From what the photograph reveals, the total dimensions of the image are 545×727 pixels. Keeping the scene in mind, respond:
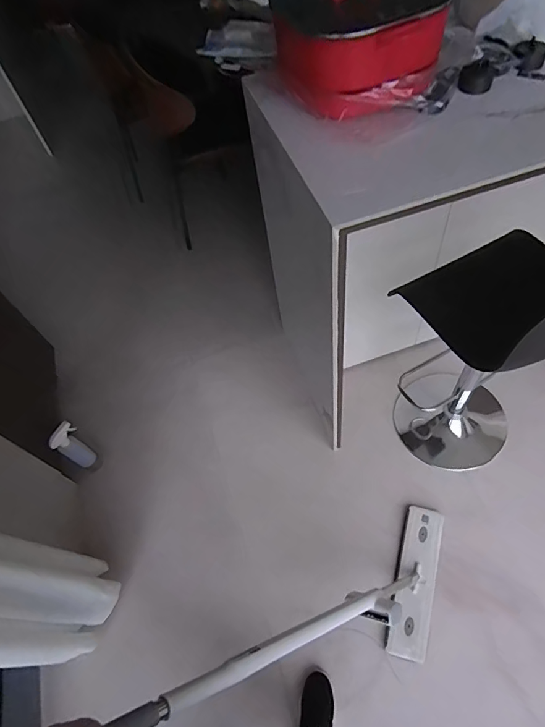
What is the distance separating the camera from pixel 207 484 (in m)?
1.407

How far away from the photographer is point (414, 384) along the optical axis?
134.5cm

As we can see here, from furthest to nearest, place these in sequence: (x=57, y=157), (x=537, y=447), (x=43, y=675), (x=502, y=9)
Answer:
(x=57, y=157) > (x=537, y=447) > (x=43, y=675) > (x=502, y=9)

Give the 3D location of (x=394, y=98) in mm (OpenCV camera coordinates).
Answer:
(227, -472, 809)

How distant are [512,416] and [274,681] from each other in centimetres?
120.9

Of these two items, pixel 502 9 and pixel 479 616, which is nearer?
pixel 502 9

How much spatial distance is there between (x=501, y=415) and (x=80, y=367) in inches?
66.14

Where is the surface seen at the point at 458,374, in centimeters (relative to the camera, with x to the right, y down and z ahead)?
(57.7, 4.6, 124.7)

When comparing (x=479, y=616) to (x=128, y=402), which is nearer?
(x=479, y=616)

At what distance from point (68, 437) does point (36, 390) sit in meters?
0.378

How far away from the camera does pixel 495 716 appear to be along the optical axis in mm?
984

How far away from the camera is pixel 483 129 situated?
83.4cm

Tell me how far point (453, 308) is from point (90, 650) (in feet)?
4.419

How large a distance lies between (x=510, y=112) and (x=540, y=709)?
1448mm

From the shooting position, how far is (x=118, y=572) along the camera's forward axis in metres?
1.282

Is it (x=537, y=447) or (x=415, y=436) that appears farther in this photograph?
(x=415, y=436)

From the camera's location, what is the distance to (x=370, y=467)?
1.489m

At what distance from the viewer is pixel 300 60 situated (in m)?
0.820

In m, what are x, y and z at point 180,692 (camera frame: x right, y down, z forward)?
(-0.131, 0.472, 0.546)

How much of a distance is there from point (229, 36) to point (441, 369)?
1.171m

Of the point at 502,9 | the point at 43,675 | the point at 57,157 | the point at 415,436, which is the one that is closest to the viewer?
the point at 502,9

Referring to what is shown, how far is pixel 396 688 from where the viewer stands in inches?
39.93

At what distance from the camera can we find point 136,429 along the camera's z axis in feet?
5.139
